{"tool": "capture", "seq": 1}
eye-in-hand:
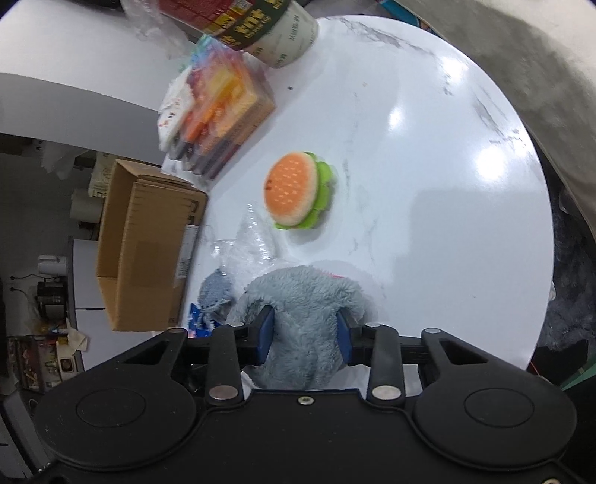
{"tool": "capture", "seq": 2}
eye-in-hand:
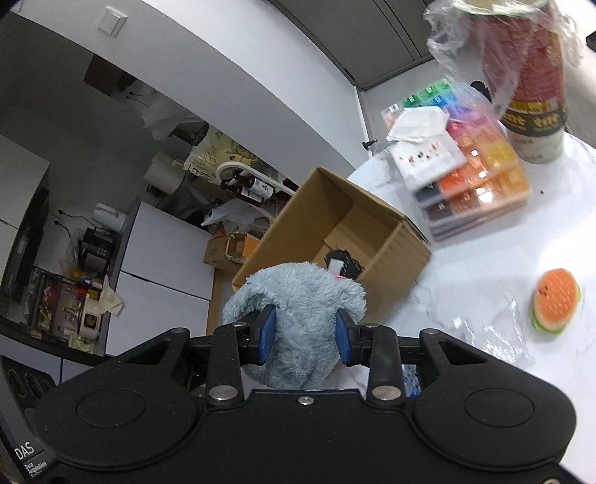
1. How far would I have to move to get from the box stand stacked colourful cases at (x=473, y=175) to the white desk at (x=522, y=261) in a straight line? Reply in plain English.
10.6cm
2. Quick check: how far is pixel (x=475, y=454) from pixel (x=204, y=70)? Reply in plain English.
That's roughly 92.5cm.
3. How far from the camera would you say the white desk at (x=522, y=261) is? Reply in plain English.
23.0cm.
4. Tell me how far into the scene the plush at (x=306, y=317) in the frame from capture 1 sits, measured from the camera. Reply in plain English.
Around 13.6cm.
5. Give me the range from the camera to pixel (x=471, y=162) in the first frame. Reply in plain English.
Estimated at 15.3cm.
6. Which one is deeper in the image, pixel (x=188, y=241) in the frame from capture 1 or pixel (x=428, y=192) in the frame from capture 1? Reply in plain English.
Pixel (x=188, y=241) in the frame from capture 1 is more distant.
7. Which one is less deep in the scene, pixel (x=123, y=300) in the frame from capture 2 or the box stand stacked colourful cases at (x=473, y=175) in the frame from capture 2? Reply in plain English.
That's the box stand stacked colourful cases at (x=473, y=175) in the frame from capture 2.
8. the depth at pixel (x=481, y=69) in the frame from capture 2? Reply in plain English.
It's roughly 17.0cm from the lens.
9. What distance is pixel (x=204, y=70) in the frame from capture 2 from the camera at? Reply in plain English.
67.8cm, roughly.
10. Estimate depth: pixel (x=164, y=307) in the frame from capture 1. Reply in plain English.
32.4cm from the camera.
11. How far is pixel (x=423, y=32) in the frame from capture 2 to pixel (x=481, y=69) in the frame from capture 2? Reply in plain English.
roughly 165.3cm
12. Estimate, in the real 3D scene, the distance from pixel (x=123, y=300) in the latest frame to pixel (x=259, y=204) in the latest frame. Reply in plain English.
roughly 95.9cm
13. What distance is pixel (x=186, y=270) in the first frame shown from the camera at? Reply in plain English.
34.3cm or so.
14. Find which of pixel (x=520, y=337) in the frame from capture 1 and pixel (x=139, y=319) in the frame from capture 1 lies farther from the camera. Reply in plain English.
Pixel (x=139, y=319) in the frame from capture 1 is further.
